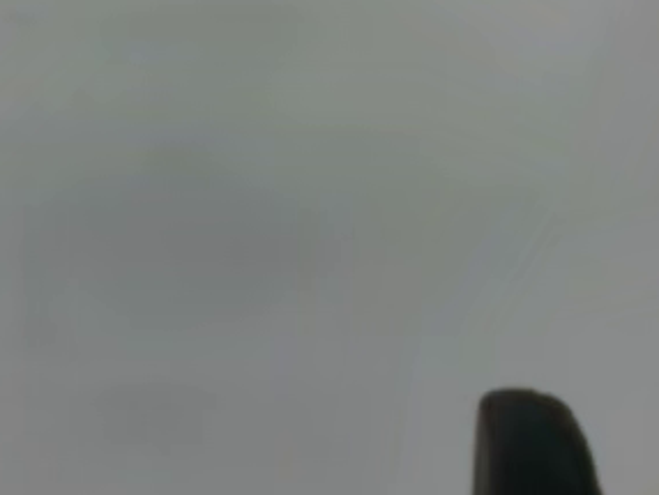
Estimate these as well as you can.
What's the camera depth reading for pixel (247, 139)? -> Around 528 mm.
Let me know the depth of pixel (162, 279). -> Around 504 mm.
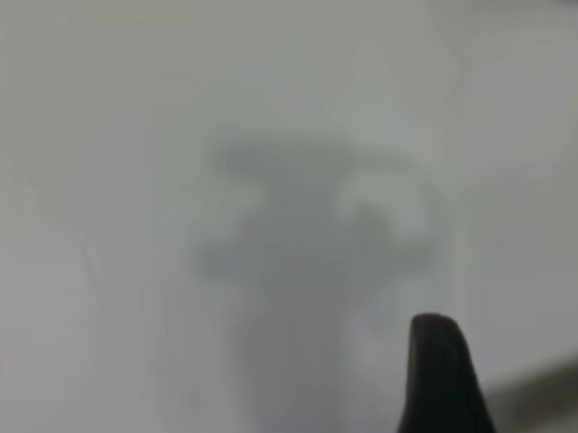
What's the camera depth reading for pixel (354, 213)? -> Around 542 mm.
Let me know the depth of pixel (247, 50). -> Around 543 mm.
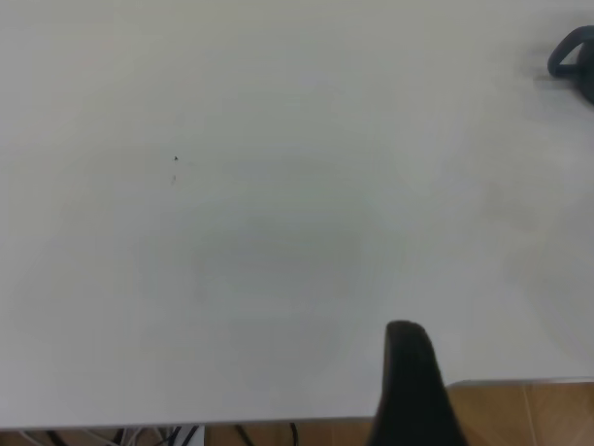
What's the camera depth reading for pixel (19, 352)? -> Around 477 mm.
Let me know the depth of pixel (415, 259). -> Around 510 mm.
